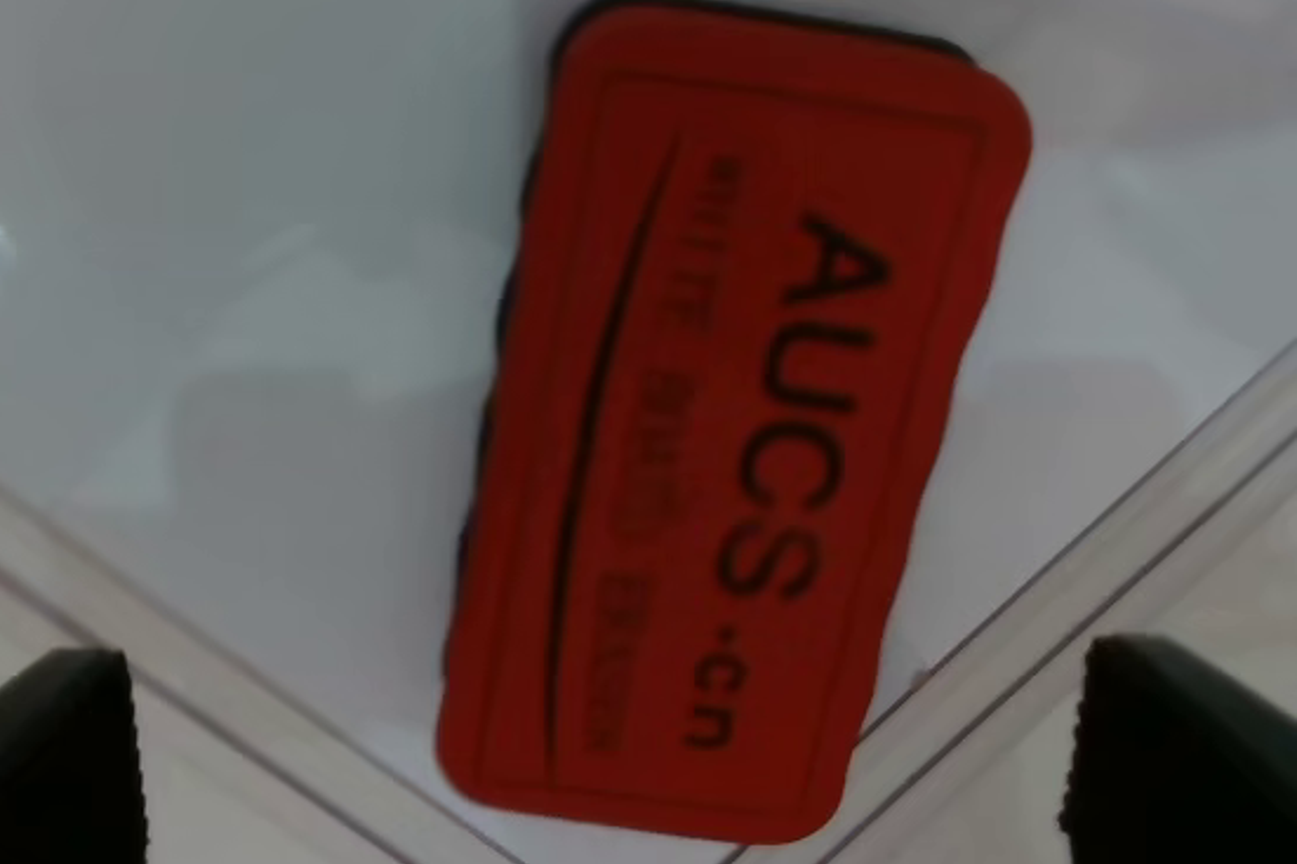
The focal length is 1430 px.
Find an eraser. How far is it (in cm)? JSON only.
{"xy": [733, 410], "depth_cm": 17.6}
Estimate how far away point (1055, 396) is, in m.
0.19
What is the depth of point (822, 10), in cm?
17.6
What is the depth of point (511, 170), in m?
0.18
